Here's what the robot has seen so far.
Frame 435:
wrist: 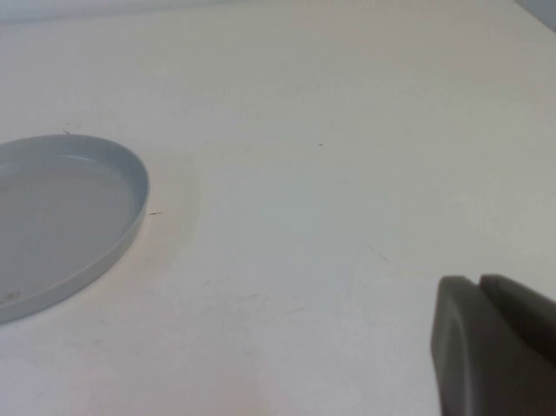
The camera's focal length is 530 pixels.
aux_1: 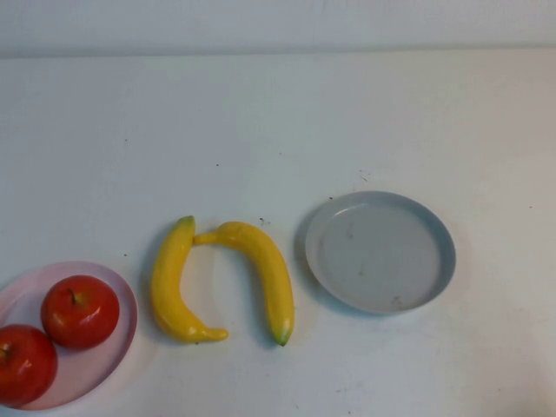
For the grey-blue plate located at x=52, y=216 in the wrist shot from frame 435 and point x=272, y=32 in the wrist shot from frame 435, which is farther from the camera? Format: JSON {"estimate": "point x=272, y=32 in the wrist shot from frame 435"}
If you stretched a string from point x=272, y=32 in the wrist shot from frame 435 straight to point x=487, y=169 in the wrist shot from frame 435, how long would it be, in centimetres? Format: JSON {"estimate_cm": 36.4}
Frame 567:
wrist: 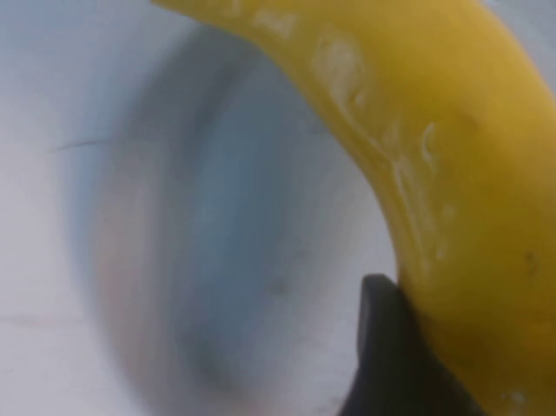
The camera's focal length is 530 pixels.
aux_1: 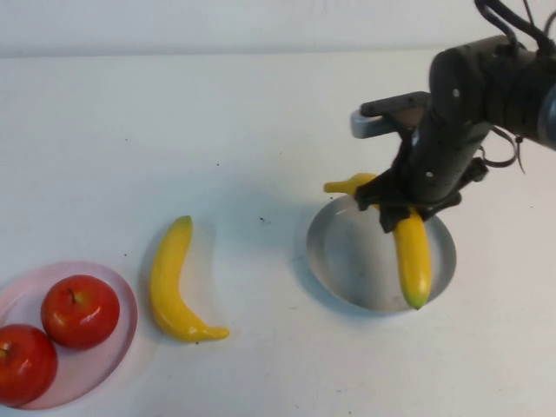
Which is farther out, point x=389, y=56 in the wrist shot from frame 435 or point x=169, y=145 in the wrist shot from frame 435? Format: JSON {"estimate": "point x=389, y=56 in the wrist shot from frame 435"}
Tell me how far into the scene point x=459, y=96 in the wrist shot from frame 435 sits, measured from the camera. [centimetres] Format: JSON {"estimate_cm": 49.1}
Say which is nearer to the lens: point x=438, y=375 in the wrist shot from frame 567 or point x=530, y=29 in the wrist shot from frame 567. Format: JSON {"estimate": "point x=438, y=375 in the wrist shot from frame 567"}
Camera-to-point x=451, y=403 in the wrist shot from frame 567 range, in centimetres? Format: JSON {"estimate_cm": 6.8}
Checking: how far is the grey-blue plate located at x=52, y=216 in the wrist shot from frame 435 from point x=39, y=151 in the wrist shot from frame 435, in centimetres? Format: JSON {"estimate_cm": 8.5}
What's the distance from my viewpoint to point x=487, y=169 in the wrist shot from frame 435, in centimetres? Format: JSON {"estimate_cm": 39.6}
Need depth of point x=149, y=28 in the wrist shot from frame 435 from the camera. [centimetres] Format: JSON {"estimate_cm": 69.1}
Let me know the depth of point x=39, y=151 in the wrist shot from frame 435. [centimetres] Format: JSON {"estimate_cm": 43.1}
